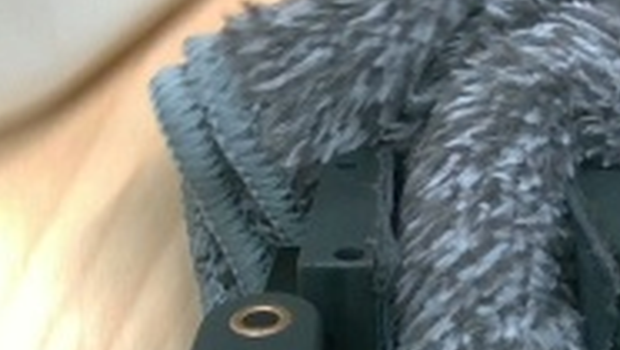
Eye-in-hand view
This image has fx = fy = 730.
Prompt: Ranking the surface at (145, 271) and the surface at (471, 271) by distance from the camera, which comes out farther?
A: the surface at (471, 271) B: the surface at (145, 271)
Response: B: the surface at (145, 271)

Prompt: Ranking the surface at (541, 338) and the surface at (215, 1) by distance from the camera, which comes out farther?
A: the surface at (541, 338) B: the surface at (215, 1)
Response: B: the surface at (215, 1)

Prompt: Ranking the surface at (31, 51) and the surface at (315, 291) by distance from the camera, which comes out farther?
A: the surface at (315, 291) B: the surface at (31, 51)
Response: B: the surface at (31, 51)

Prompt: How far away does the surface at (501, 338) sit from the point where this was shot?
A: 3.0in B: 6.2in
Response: A: 3.0in

